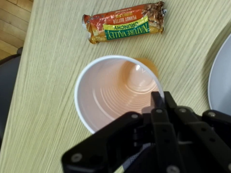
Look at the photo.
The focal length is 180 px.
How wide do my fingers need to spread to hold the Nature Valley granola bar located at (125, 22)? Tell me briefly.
Somewhere near 0.041 meters.
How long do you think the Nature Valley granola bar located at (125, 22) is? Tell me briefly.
I make the Nature Valley granola bar located at (125, 22) about 0.118 meters.
